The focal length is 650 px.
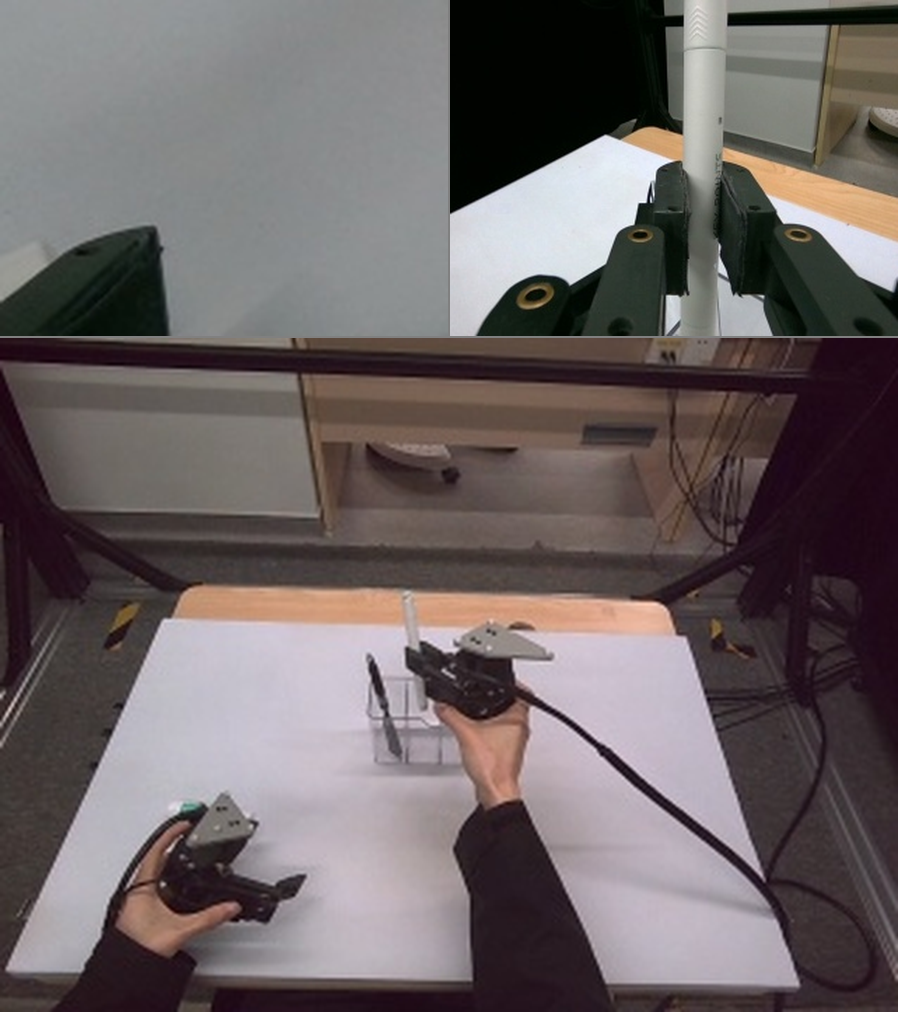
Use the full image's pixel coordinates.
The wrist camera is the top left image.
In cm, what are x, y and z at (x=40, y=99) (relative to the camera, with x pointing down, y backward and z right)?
(-1.5, -15.9, -3.9)

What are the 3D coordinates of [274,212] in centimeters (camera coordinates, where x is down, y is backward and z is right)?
(0.9, -13.4, 1.1)

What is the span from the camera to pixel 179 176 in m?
0.14

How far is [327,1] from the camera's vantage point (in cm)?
16.2

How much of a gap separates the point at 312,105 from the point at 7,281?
0.07m

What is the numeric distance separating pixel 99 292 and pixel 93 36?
10.1 centimetres

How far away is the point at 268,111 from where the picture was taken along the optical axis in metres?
0.15

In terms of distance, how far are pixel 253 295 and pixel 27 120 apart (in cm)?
6.6

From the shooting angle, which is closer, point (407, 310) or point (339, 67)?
point (407, 310)

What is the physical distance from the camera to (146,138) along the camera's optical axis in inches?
5.85

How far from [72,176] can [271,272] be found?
48 millimetres

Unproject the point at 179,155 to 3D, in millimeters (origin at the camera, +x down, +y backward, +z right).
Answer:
(-2, -145, -9)

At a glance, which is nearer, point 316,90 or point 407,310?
point 407,310

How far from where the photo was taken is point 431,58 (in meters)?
0.15

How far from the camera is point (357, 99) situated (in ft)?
0.48

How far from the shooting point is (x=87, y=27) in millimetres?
168

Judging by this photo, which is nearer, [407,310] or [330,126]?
[407,310]

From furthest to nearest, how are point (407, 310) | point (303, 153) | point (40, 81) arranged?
point (40, 81) → point (303, 153) → point (407, 310)

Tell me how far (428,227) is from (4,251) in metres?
0.08

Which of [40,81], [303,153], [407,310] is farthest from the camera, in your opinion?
[40,81]

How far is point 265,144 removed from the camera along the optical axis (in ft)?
0.47

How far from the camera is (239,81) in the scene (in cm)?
15.3
